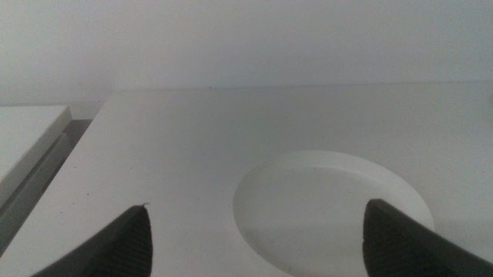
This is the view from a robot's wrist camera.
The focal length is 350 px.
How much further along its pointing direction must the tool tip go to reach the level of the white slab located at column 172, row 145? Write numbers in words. Thirty-four centimetres.
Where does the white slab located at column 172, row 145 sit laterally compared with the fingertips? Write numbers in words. Ten centimetres left.
